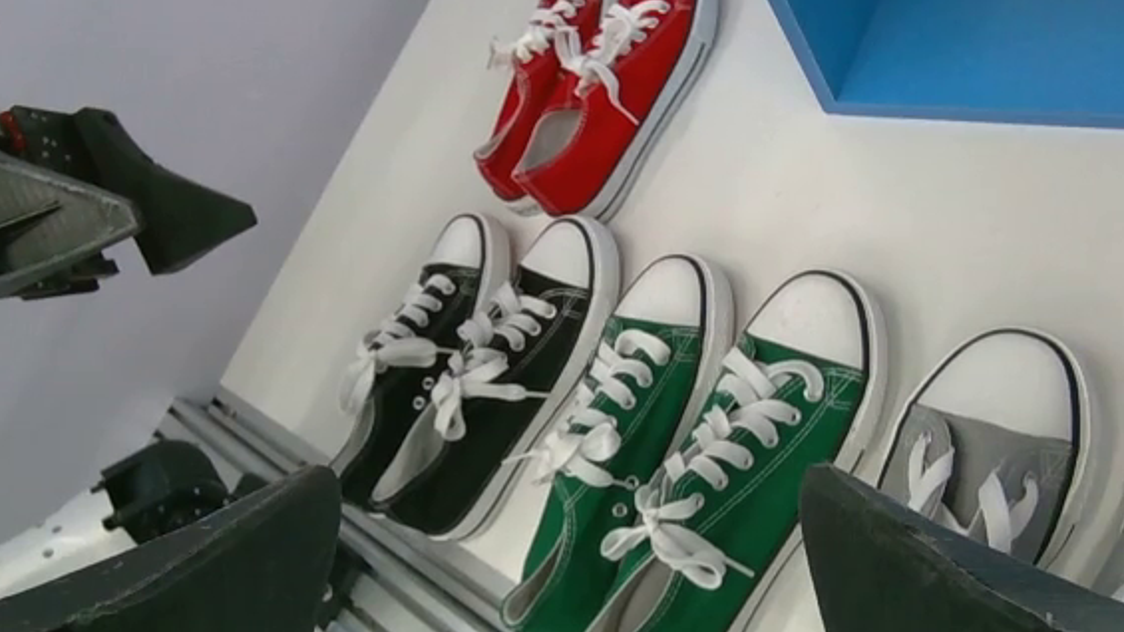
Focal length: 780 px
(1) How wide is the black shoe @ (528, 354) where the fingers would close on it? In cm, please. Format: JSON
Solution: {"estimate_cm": 7.8}
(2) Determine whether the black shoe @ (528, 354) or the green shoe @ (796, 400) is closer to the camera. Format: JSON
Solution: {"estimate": "green shoe"}
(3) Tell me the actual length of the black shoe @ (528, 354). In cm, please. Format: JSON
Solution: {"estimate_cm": 25.0}
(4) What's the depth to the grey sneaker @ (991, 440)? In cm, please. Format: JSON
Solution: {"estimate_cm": 35.5}
